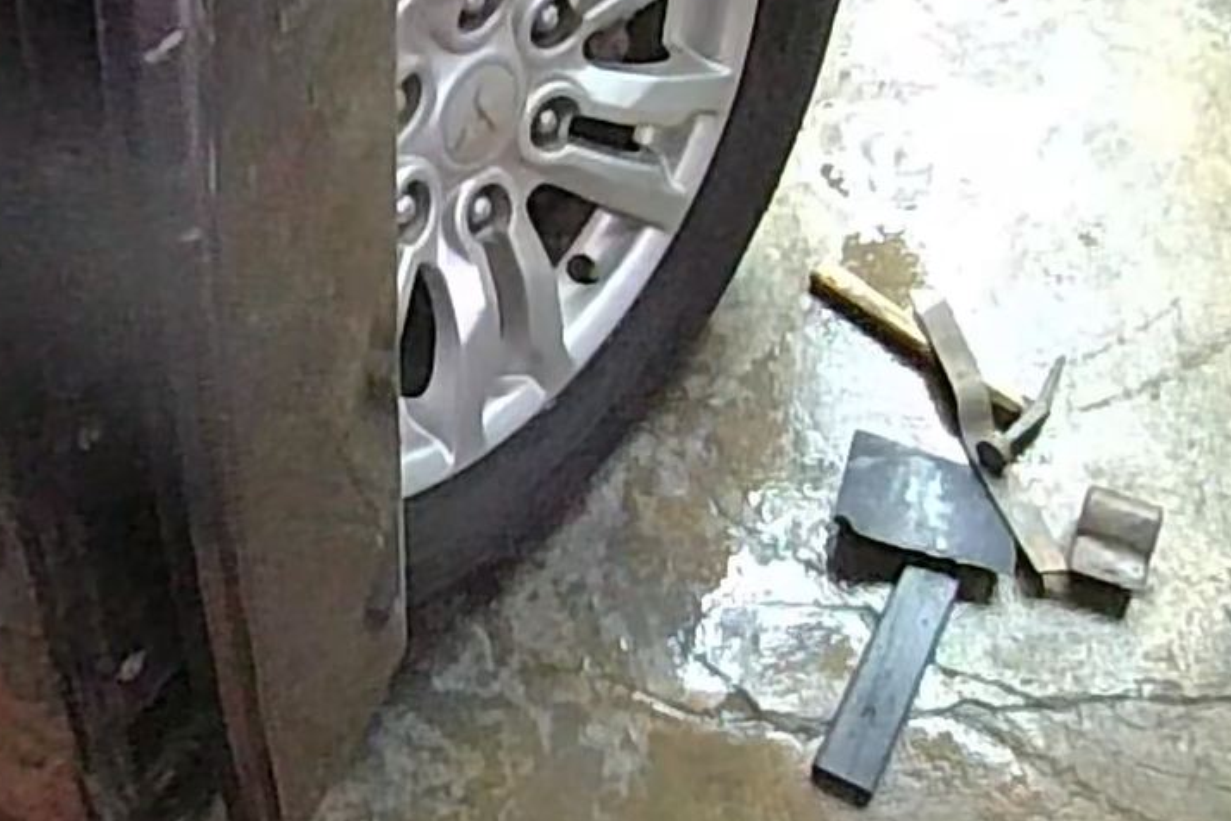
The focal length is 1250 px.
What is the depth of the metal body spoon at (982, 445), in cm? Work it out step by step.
Edges: (944, 301), (1050, 593)
Physical span parallel to the image plane ≈ 25.1 cm
Span in the image = sqrt((1050 - 944)^2 + (593 - 301)^2) = 311 px
Depth = focal length * physical span / span in the image = 1250 * 25.1 / 311 = 100.9 cm
